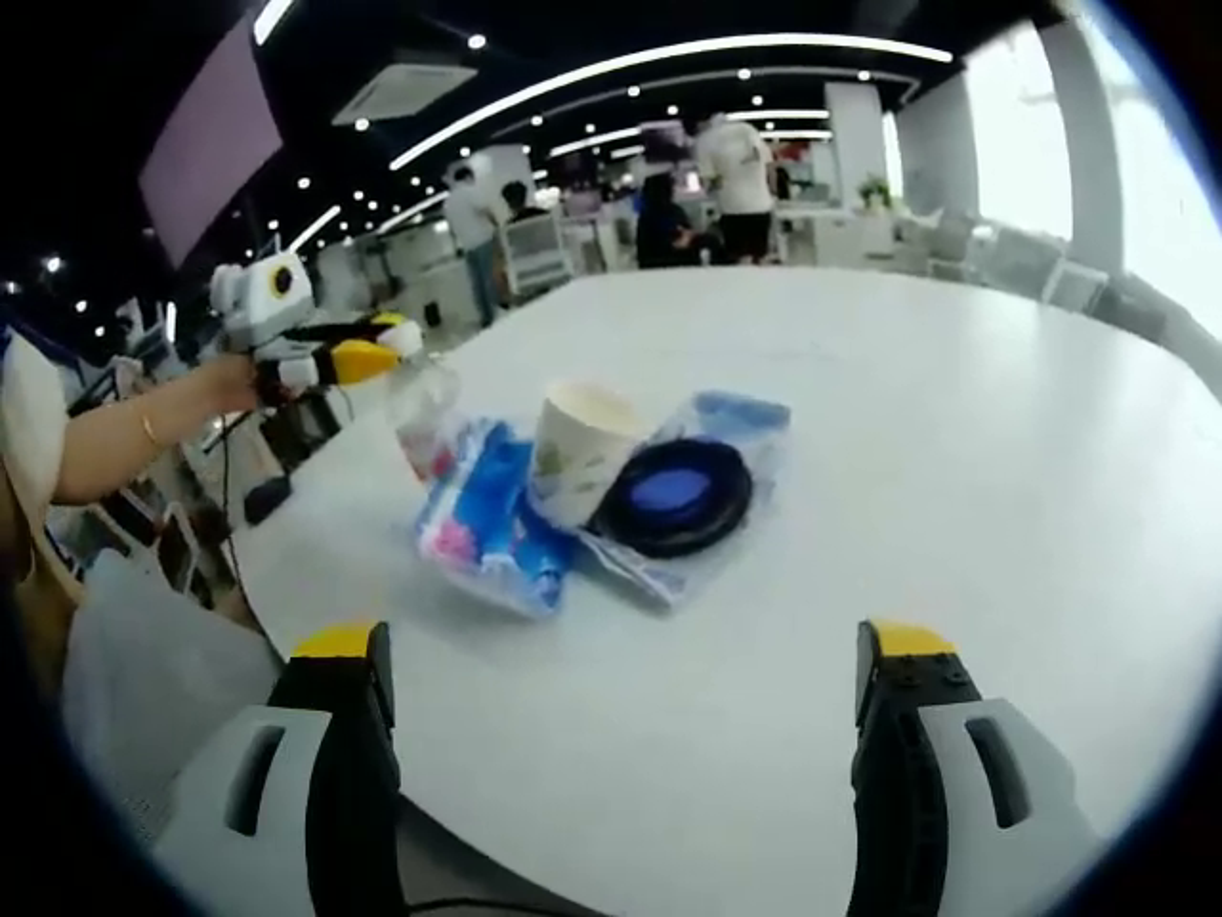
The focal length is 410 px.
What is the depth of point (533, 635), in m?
0.232
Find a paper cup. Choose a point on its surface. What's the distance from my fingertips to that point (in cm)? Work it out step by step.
Where the fingertips would meet: at (652, 618), depth ~ 12.8 cm
Paper cup: at (587, 434), depth ~ 23.7 cm
Ahead = object depth - fingertip depth = 23.7 - 12.8 = 10.9 cm
Right of the fingertips ~ -3.0 cm
Down from the fingertips ~ -6.6 cm
Distance = sqrt(ahead**2 + right**2 + down**2) = sqrt(10.9**2 + (-3.0)**2 + (-6.6)**2) = 13.1 cm
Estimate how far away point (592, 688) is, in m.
0.196
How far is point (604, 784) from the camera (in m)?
0.149
